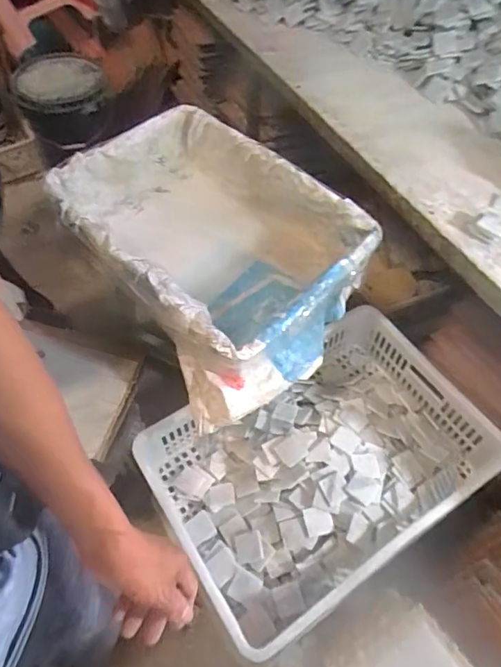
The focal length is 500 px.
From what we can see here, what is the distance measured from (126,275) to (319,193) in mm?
399

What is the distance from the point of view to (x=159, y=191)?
109.5cm

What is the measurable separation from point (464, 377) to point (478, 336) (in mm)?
112

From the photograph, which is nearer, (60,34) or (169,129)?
(169,129)

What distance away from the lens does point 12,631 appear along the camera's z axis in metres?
0.39

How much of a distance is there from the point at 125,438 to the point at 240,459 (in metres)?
0.24

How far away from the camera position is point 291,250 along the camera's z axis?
1095 mm

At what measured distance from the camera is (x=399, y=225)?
3.721ft

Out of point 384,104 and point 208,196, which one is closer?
point 384,104

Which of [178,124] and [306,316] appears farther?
[178,124]

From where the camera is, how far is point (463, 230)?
2.712ft

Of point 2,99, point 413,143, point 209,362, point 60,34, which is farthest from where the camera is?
point 60,34

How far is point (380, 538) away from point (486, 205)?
0.59 meters

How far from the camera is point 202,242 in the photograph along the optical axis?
108.6 cm

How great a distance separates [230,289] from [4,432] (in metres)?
0.69

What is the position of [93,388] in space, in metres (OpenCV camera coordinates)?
(-0.295, 0.102, 0.937)

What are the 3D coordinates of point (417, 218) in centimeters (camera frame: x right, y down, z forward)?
(29.9, -20.6, 87.8)

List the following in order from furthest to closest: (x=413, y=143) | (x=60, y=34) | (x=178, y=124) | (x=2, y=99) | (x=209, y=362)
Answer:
1. (x=60, y=34)
2. (x=2, y=99)
3. (x=178, y=124)
4. (x=413, y=143)
5. (x=209, y=362)

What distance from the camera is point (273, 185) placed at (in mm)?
1005

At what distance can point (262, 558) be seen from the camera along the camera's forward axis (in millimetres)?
869

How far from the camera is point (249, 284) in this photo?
3.324ft

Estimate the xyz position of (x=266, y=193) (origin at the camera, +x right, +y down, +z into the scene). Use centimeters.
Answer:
(3.4, -29.8, 103.8)

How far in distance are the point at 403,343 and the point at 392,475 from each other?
26.3 cm
